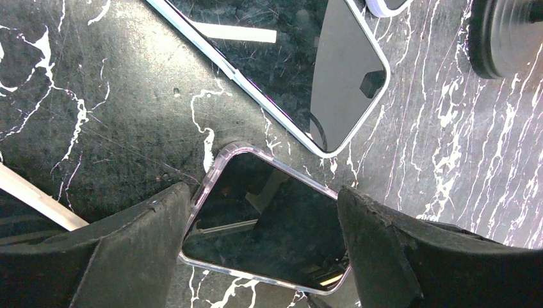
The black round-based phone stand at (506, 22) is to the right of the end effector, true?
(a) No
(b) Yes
(b) Yes
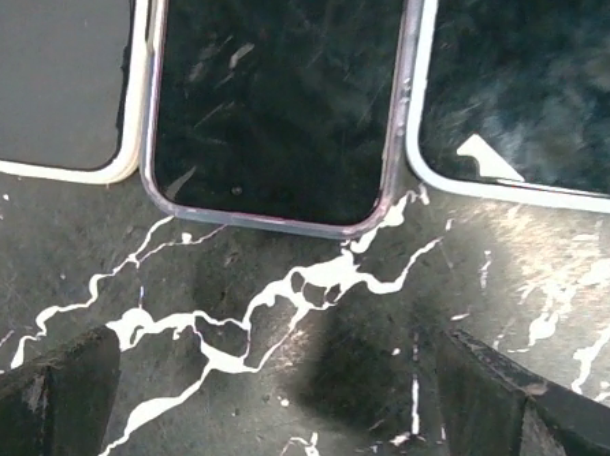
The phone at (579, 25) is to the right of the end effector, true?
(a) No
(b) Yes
(b) Yes
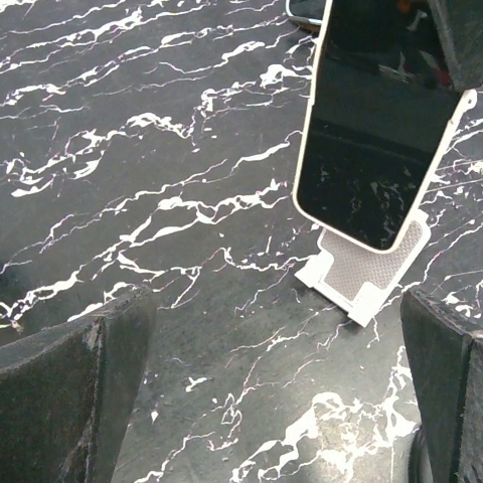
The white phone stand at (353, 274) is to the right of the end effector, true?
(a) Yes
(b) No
(a) Yes
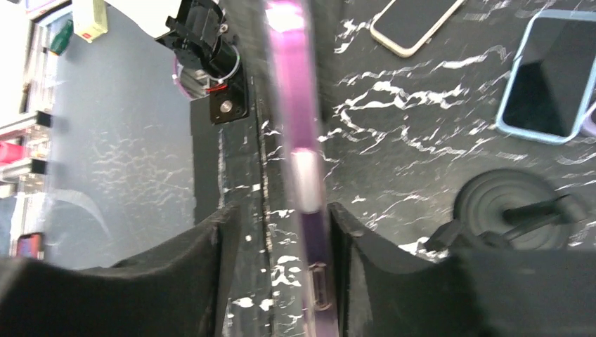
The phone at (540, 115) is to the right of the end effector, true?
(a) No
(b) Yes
(b) Yes
